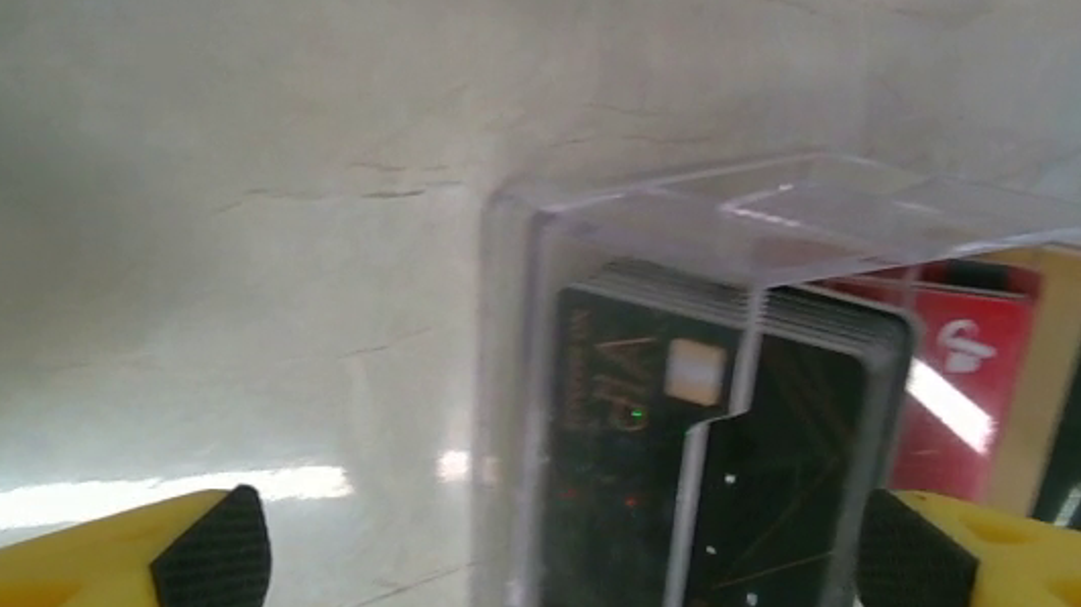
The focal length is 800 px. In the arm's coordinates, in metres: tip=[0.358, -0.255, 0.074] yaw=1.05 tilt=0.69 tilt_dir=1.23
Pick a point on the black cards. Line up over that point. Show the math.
Black cards: at (731, 514)
Where the gripper would land: (353, 358)
Offset right in the image ≈ 0.046 m
Offset up in the image ≈ -0.029 m
Image right, in the arm's axes = (cos(yaw), sin(yaw)) = (cos(1.05), sin(1.05)) = (0.498, 0.867)
Image up, in the arm's axes = (-sin(yaw), cos(yaw)) = (-0.867, 0.498)
Move = offset right × image right + offset up × image up = 0.046 × (0.498, 0.867) + (-0.029) × (-0.867, 0.498) = (0.048, 0.025) m
New position = tip + move = (0.358, -0.255) + (0.048, 0.025) = (0.406, -0.230) m
Length of the move = √(0.048² + 0.025²) = 0.054 m
Lined up before moving (within 0.02 m)? 0.054 ≥ 0.02, so no
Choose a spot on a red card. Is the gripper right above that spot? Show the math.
Red card: at (965, 373)
Where the gripper would land: (353, 358)
Offset right in the image ≈ 0.094 m
Offset up in the image ≈ -0.012 m
Image right, in the arm's axes = (cos(yaw), sin(yaw)) = (cos(1.05), sin(1.05)) = (0.498, 0.867)
Image up, in the arm's axes = (-sin(yaw), cos(yaw)) = (-0.867, 0.498)
Move = offset right × image right + offset up × image up = 0.094 × (0.498, 0.867) + (-0.012) × (-0.867, 0.498) = (0.057, 0.076) m
New position = tip + move = (0.358, -0.255) + (0.057, 0.076) = (0.415, -0.179) m
Length of the move = √(0.057² + 0.076²) = 0.095 m
Lined up (within 0.02 m)? 0.095 ≥ 0.02, so no
